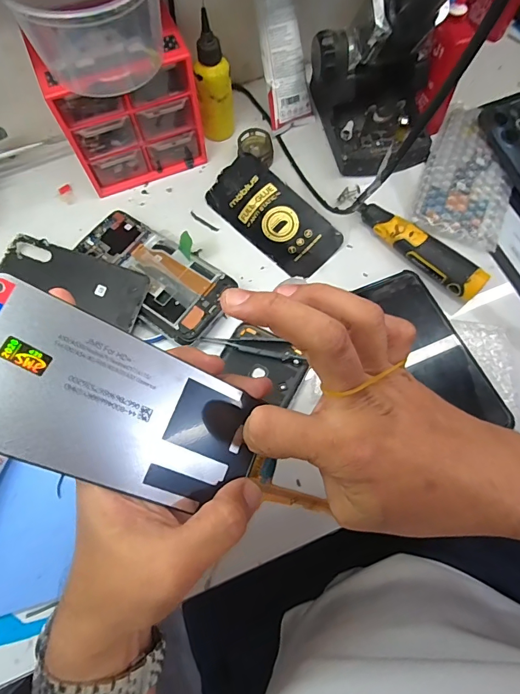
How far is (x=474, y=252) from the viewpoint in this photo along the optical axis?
41.1 centimetres

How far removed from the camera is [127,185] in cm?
44.0

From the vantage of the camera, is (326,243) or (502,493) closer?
(502,493)

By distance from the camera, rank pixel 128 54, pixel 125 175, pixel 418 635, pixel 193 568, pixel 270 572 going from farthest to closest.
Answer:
1. pixel 270 572
2. pixel 125 175
3. pixel 128 54
4. pixel 418 635
5. pixel 193 568

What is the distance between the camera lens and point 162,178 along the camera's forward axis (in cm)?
44.7

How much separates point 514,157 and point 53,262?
48.6cm

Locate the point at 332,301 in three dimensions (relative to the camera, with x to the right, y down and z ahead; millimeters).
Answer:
(37, -24, 208)

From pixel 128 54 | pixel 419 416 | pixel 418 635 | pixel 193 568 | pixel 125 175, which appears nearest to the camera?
pixel 193 568

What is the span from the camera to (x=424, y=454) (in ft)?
0.66

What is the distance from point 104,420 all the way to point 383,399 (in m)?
0.14

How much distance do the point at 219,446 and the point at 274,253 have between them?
9.53 inches

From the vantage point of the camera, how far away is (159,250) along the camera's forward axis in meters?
0.39

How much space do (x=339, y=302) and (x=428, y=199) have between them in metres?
0.28

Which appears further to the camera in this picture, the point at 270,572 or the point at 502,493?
the point at 270,572

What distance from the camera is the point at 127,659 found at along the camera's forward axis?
0.714 ft

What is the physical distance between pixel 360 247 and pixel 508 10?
0.37 metres

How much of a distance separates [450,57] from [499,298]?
0.780 feet

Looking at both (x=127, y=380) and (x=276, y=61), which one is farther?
(x=276, y=61)

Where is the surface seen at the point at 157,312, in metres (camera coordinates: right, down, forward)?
(-0.092, -0.031, 0.365)

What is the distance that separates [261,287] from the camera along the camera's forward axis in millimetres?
401

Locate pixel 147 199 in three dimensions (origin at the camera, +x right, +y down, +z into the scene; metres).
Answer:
(-0.120, -0.158, 0.435)

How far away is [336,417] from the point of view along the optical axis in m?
0.20

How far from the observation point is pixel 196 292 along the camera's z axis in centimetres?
37.0
